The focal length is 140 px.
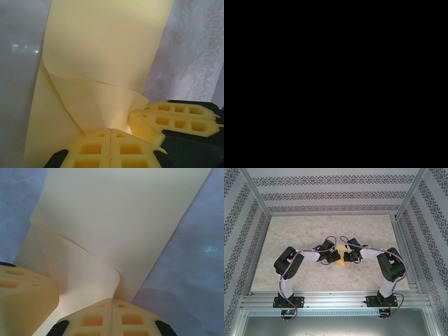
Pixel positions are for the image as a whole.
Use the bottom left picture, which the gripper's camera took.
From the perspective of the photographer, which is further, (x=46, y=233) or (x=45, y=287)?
(x=46, y=233)

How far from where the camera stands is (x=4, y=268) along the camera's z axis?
0.088 meters

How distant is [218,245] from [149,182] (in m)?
0.047

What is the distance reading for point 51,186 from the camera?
95 mm

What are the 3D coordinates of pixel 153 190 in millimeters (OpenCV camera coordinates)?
(22, -33, 72)

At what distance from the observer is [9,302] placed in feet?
0.200

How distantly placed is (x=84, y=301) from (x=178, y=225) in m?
0.080

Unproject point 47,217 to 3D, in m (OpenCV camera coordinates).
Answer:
(-0.048, -0.026, 0.100)

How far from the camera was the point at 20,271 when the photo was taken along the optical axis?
0.304 feet

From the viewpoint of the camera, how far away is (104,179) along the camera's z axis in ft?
0.265

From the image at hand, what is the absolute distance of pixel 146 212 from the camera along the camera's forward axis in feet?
0.247

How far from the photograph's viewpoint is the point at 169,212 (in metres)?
0.071

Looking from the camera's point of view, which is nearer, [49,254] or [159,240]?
[159,240]

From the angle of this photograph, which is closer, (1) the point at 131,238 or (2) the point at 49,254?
(1) the point at 131,238

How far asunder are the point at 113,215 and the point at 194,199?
4.3cm

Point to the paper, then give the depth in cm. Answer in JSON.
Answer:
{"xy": [115, 213], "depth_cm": 8.2}

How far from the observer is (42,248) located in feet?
0.352

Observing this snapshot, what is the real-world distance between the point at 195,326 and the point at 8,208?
0.159 metres
